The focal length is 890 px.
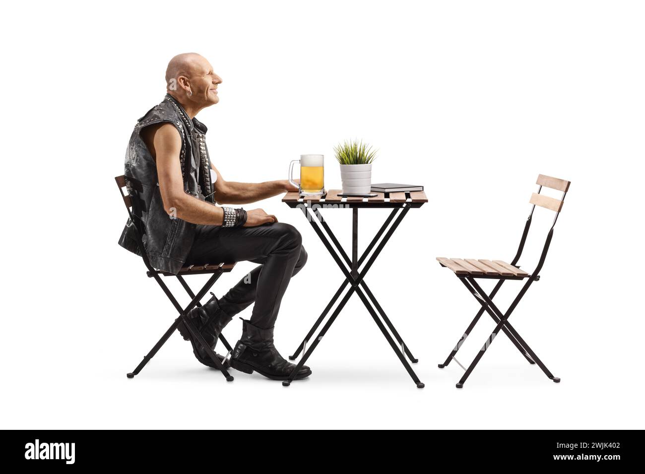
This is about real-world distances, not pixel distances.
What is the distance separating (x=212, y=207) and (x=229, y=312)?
795 mm

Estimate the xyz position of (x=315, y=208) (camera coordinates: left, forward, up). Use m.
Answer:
(0.04, 4.86, 0.15)

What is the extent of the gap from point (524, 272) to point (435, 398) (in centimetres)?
86

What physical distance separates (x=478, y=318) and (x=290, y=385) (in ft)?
3.93

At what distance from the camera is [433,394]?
4.87 metres

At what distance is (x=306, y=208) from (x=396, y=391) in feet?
3.70

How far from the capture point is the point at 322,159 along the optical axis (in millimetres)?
5074

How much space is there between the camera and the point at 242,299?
5383 millimetres

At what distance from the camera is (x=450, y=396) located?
15.9ft

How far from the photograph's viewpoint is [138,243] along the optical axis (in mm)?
5109

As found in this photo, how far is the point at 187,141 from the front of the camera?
5.02 meters

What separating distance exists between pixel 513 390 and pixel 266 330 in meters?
1.44

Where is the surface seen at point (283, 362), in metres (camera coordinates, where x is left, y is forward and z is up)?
(0.23, 5.17, -0.73)

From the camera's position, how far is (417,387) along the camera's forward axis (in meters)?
5.00

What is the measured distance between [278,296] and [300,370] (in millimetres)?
454

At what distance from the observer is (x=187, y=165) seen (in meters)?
5.06

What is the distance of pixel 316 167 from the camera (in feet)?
16.5

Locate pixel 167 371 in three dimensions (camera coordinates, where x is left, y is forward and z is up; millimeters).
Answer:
(930, 5344, -808)
